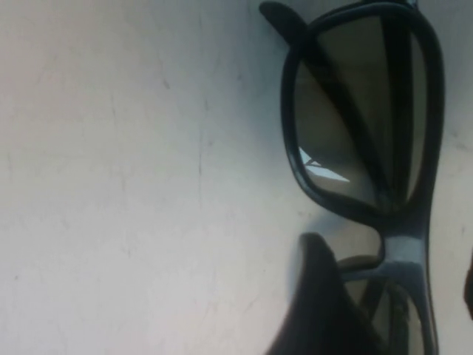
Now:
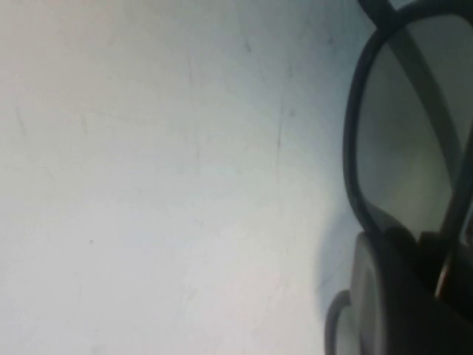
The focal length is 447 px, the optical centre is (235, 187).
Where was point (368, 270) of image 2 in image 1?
on the gripper
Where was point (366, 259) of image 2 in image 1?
on the gripper
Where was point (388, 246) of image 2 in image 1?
on the gripper
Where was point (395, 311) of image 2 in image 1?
on the gripper
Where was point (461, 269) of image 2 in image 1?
on the gripper
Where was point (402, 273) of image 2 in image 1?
on the gripper
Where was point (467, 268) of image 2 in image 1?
on the gripper
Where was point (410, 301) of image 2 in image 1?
on the gripper
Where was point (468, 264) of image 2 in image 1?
on the gripper
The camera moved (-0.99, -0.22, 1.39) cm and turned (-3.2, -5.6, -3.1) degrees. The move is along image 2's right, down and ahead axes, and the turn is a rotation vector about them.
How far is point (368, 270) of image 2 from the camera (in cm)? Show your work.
In image 1: it moves with the camera, so can't triangulate
Estimated depth: about 9.9 cm
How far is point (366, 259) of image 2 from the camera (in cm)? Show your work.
In image 1: it moves with the camera, so can't triangulate
Estimated depth: about 10.3 cm
